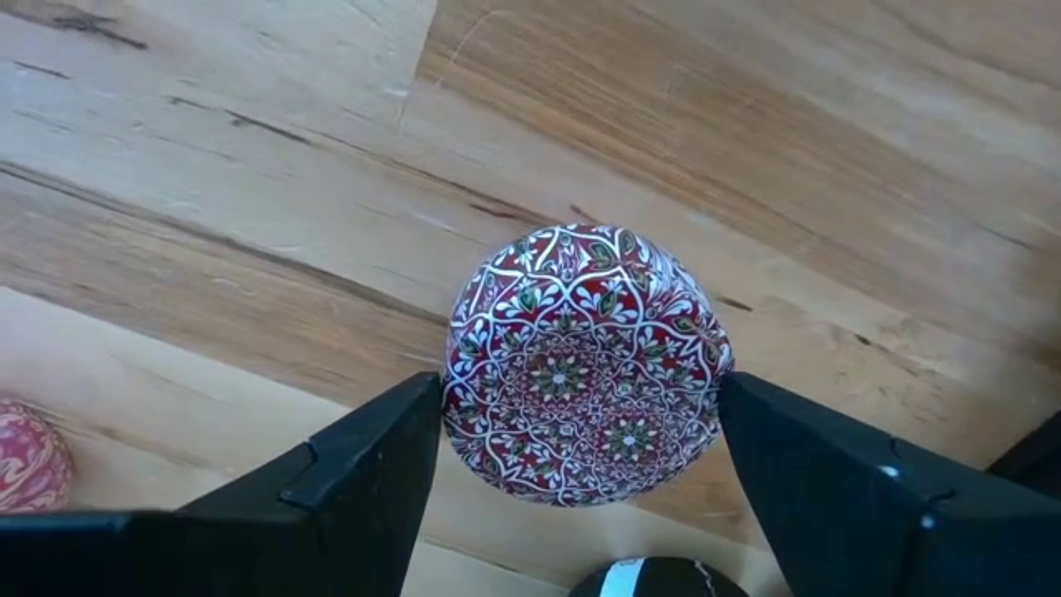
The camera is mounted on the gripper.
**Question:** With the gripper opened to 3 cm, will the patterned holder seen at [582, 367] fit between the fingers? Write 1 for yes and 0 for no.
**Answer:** 0

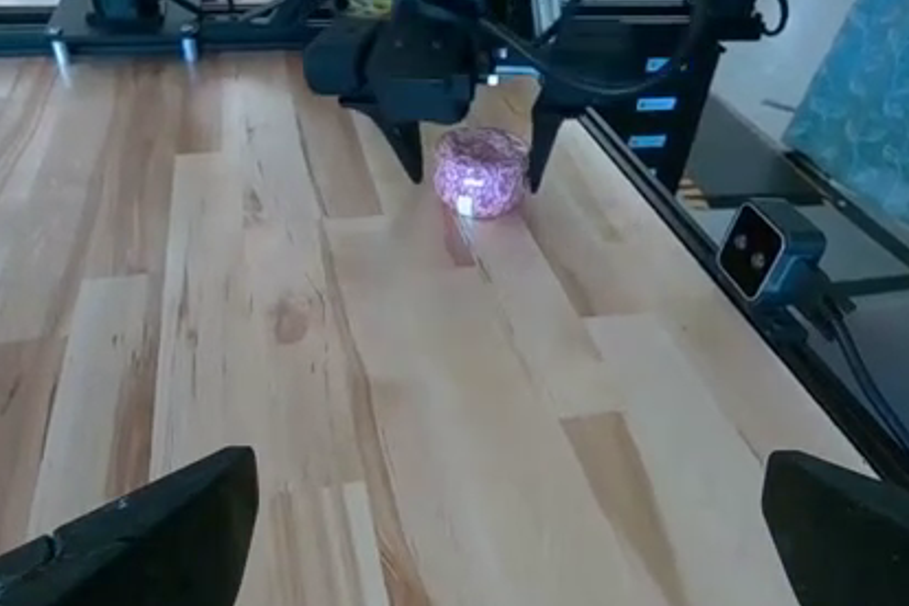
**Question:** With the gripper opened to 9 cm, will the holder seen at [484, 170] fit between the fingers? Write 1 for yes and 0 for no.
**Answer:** 1

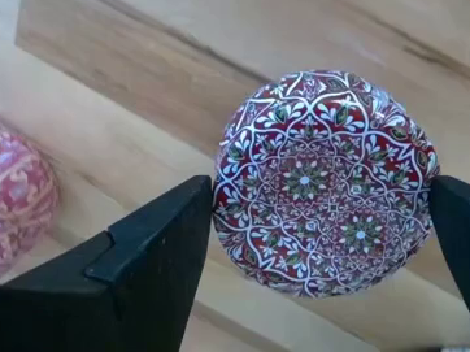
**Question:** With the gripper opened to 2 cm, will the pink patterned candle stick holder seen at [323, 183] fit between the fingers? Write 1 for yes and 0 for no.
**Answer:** 0

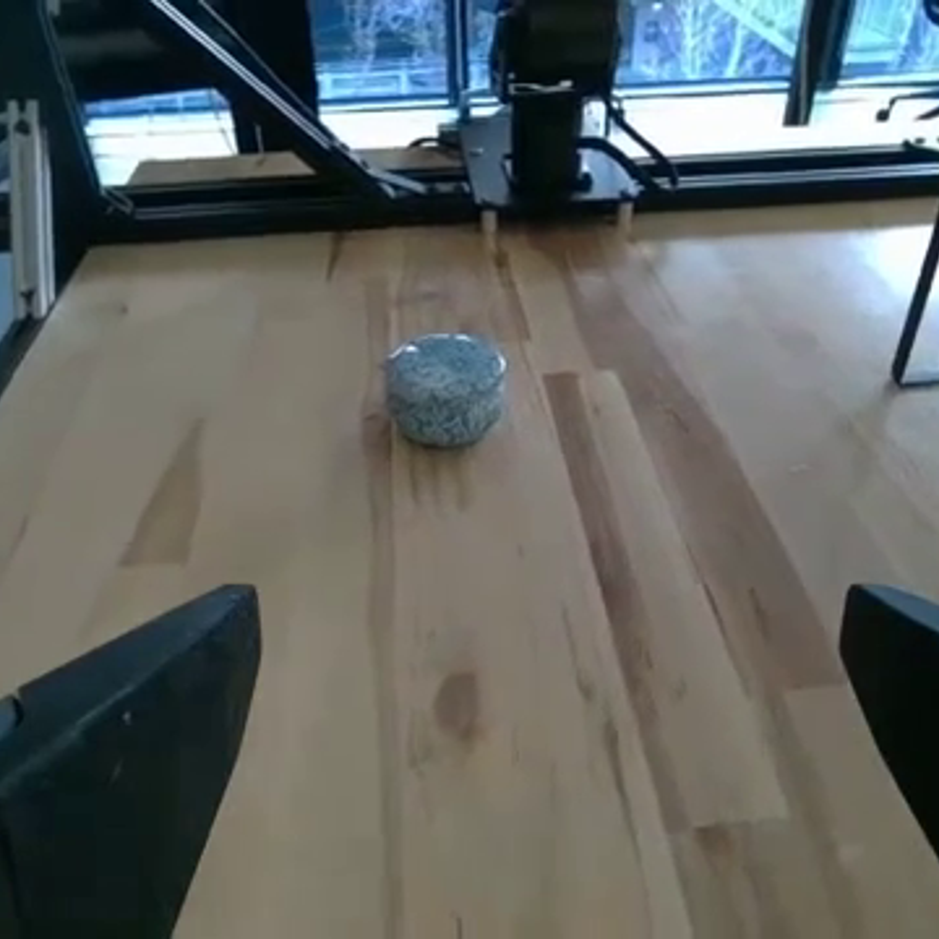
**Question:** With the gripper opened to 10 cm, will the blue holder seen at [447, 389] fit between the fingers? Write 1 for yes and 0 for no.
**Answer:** 1

